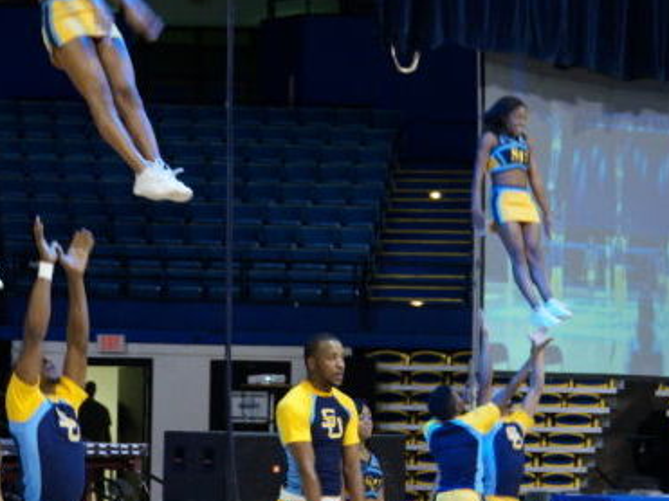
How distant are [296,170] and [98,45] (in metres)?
16.2

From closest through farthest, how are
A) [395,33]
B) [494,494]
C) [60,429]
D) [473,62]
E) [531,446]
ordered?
[60,429] < [494,494] < [395,33] < [531,446] < [473,62]

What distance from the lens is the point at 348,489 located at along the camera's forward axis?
28.4 ft

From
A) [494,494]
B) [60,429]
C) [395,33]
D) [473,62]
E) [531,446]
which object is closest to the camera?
[60,429]

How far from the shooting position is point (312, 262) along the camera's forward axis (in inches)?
841

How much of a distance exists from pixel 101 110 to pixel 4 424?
12517mm

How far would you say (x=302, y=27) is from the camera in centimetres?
2541

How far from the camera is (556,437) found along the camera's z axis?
841 inches

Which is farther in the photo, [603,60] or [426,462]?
[426,462]

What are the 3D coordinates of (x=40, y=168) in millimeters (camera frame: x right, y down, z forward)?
(-3494, -975, 22412)

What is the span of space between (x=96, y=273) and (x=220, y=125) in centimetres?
301

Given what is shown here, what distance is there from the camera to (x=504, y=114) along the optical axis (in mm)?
11582

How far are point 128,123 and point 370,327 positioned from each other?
1426 cm

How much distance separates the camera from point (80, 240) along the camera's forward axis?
6.94m

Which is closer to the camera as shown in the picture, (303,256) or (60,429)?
(60,429)

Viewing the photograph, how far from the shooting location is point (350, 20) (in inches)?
1000

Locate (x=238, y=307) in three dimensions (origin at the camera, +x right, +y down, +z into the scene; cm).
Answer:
(-106, 63, 2090)

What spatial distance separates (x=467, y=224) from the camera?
2263cm

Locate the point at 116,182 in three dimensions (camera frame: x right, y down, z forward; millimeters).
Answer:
(-2592, -803, 22381)

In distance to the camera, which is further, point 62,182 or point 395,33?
point 62,182

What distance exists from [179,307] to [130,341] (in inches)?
25.9

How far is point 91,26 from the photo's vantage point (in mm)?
6601

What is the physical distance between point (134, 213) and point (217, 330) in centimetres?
212
